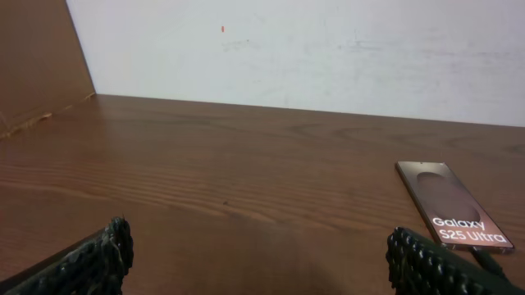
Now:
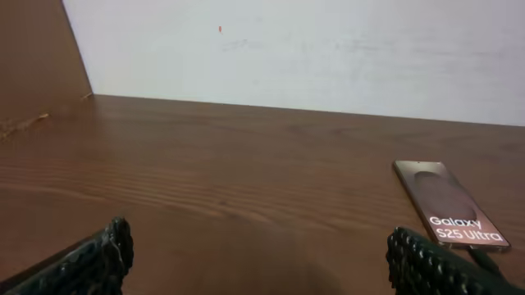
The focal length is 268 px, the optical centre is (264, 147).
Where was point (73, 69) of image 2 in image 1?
[76, 68]
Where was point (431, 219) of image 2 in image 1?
[434, 220]
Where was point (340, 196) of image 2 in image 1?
[343, 196]
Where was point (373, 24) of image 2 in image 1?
[376, 24]
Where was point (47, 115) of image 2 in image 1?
[50, 114]
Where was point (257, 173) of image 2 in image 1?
[260, 173]
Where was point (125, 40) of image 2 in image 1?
[128, 40]
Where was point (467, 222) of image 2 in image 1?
[471, 223]
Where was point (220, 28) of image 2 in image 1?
[222, 28]
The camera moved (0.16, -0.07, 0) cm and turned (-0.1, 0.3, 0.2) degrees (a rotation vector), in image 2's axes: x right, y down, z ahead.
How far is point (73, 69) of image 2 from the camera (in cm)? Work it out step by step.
Same point in image 1: (76, 68)
Lens distortion: small
With the camera's turn undone = (76, 68) rotated by (0.1, -0.3, -0.2) degrees = (74, 68)
Shift in x = 74 - 73 = 1 px, too small to triangulate
Depth: about 61.4 cm
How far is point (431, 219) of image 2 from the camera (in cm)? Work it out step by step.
Same point in image 1: (434, 220)
Lens distortion: small
With the camera's turn undone = (434, 220) rotated by (0.1, -0.3, -0.2) degrees = (432, 219)
Shift in x = 432 - 431 = 1 px, too small to triangulate
Depth: about 31.9 cm
